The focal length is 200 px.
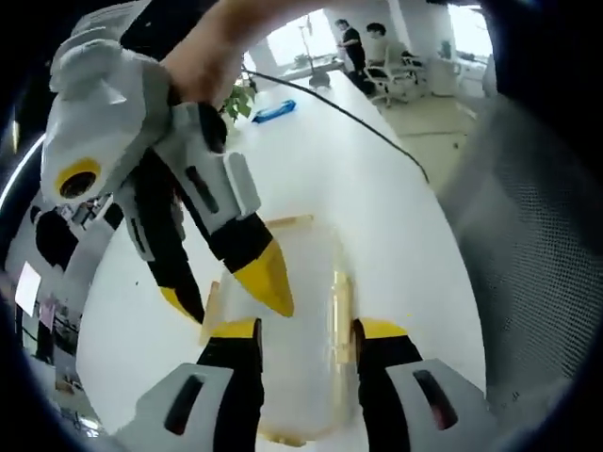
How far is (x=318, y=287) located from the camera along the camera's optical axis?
0.694 ft

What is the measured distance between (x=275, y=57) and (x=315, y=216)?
171.88 inches

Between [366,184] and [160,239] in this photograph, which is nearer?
[160,239]

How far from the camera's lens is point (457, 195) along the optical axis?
200 mm

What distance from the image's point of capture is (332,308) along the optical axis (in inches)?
7.55

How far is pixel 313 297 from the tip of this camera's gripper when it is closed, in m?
0.087

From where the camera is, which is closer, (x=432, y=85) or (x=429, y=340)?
(x=429, y=340)

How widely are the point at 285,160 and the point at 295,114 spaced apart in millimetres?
345

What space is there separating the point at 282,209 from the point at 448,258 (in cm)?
24.7

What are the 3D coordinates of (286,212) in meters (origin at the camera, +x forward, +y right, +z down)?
(0.306, -0.032, -0.021)

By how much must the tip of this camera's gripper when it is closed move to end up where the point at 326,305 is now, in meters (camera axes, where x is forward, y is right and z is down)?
(0.071, 0.022, 0.033)

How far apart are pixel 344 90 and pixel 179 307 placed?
93.5 centimetres

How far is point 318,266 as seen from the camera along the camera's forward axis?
0.229 meters

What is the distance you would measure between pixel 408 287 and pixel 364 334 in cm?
11.9

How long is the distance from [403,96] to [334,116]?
292.1 centimetres

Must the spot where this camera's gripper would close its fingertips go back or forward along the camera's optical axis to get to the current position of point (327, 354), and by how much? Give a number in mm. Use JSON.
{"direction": "forward", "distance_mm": 37}

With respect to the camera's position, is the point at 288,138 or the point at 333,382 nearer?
the point at 333,382

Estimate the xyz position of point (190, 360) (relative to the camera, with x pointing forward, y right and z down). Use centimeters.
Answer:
(18.7, -15.6, 18.0)

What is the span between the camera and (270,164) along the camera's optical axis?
0.428 metres

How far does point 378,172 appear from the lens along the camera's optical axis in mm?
303

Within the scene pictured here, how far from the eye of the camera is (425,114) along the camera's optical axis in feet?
6.484

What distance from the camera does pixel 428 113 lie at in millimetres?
1982

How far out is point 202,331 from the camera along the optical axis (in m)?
0.211

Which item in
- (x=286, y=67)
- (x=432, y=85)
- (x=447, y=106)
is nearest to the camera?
(x=447, y=106)

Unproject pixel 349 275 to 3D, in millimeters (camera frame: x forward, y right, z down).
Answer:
(210, 45, 54)

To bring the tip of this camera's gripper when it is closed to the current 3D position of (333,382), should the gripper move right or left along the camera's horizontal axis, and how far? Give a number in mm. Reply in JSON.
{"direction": "right", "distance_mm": 26}

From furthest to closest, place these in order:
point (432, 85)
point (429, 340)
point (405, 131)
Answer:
point (432, 85) → point (405, 131) → point (429, 340)
